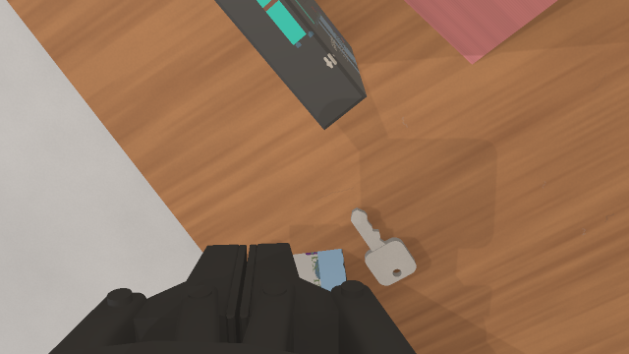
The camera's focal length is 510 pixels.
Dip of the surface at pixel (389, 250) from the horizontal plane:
1°
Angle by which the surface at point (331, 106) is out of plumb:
90°
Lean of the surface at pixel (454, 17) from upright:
58°
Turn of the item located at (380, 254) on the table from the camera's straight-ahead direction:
38°
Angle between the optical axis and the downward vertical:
21°
